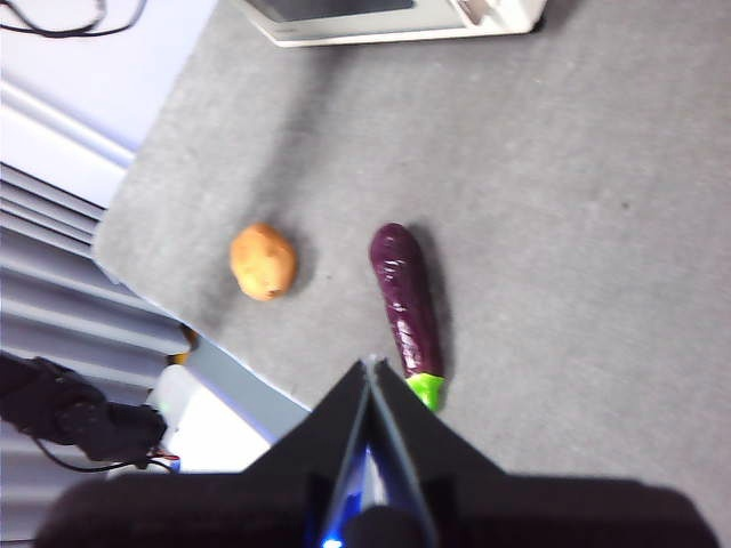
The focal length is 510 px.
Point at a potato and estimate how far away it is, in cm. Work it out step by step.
Pixel: (264, 260)
Opposite edges: (246, 229), (281, 295)
Apparent span = √((281 − 246)² + (295 − 229)²) = 75 px
Actual span ≈ 8.0 cm
Distance = focal length × actual span / apparent span = 510 × 8.0 / 75 = 54.4 cm
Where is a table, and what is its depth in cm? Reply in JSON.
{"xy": [571, 171], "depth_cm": 40.8}
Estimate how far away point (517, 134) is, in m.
0.447
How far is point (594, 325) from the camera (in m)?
0.362
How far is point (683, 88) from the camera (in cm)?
37.9
